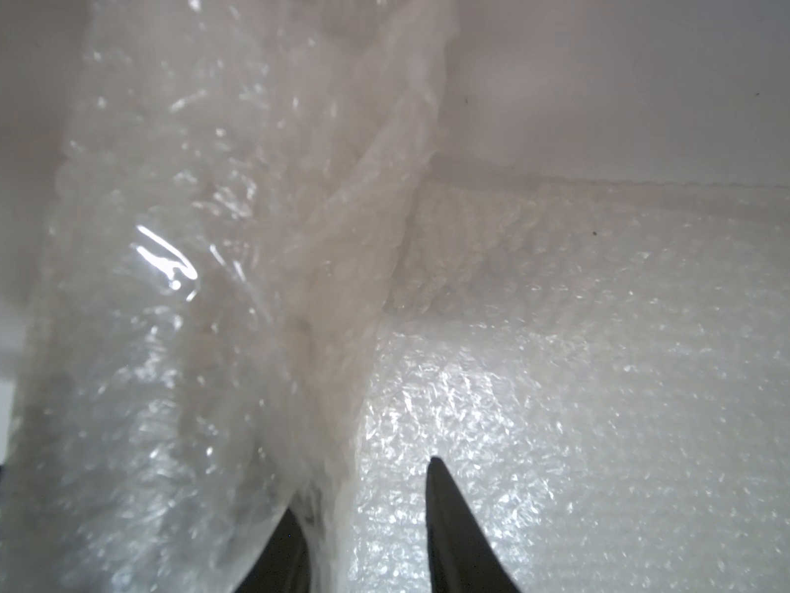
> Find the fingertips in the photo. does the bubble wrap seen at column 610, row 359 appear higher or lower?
In the photo, the bubble wrap seen at column 610, row 359 appears higher than the fingertips.
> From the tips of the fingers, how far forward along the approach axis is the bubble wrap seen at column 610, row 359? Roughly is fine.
Close to 6 centimetres.
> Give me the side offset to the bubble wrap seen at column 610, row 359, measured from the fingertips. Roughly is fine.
It comes to 11 centimetres to the right.
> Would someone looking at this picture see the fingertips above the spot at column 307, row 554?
Yes.
